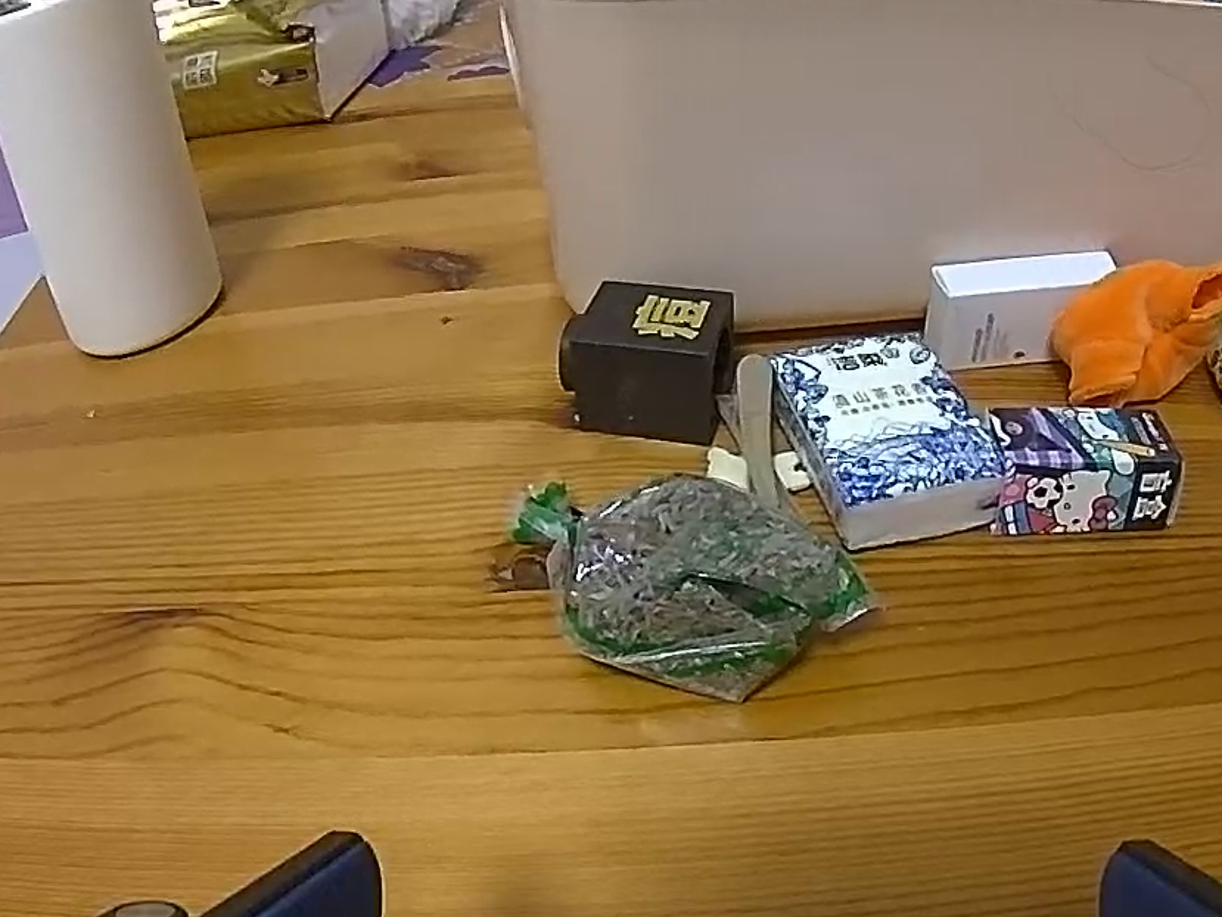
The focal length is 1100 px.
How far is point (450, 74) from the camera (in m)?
0.500
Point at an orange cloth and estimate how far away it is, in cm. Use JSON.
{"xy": [1141, 330], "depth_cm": 29.1}
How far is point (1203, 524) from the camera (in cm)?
27.7
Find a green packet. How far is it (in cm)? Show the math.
Location: (692, 588)
Endpoints: (656, 679), (719, 483)
Size in the image = sqrt((719 - 656)**2 + (679 - 483)**2) = 206 px
Physical size ~ 4.5 cm
Depth = focal length * physical size / size in the image = 1100 * 4.5 / 206 = 24.0 cm
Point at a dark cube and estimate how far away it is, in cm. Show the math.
Location: (647, 360)
Endpoints: (559, 353), (729, 370)
Size in the image = sqrt((729 - 559)**2 + (370 - 353)**2) = 171 px
Physical size ~ 4.5 cm
Depth = focal length * physical size / size in the image = 1100 * 4.5 / 171 = 28.9 cm
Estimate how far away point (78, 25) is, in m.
0.250
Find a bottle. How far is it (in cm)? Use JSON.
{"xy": [95, 139], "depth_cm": 27.7}
